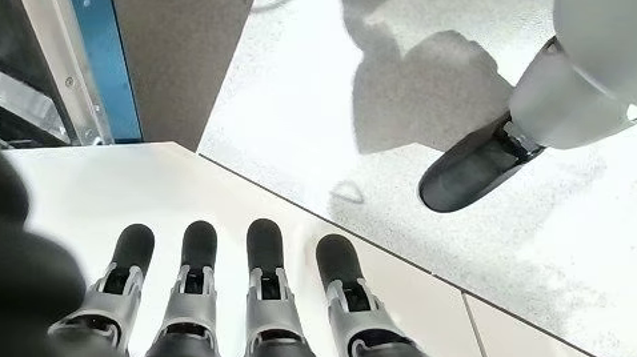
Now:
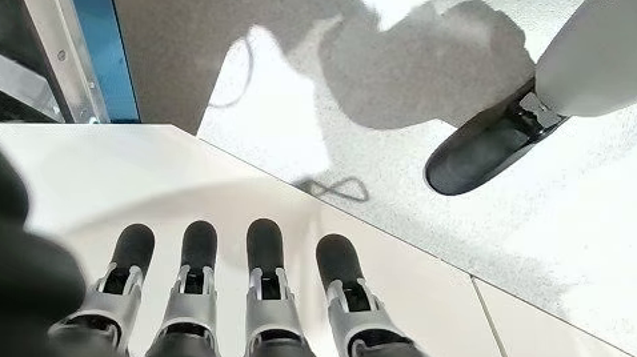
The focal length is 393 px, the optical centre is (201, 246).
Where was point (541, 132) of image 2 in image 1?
[529, 154]
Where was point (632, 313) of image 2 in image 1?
[619, 328]
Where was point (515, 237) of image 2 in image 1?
[505, 253]
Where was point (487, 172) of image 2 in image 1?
[477, 191]
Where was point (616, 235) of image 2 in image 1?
[602, 252]
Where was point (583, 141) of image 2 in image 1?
[570, 162]
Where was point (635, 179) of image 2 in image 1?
[620, 198]
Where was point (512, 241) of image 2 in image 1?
[502, 257]
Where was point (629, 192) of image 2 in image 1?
[615, 211]
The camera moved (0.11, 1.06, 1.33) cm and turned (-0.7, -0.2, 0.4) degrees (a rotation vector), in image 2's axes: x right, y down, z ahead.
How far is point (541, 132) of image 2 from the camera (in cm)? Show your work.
Same point in image 1: (529, 154)
Lens distortion: small
With the camera's turn undone = (529, 154) rotated by (0.7, 0.2, -0.4) degrees = (532, 146)
Parallax in y = 146 − 132 = 14 px
Pixels from centre = 146 − 246 = -100 px
Depth = (focal length × move down − pixels from centre × move ahead) / parallax = (393 × 1.06 − (-100) × 1.33) / 14 = (416.58 − (-133)) / 14 = 549.58 / 14 = 39.3 cm
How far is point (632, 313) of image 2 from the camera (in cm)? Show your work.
Same point in image 1: (619, 328)
Lens distortion: too large to triangulate
Estimated depth ≈ 41.9 cm
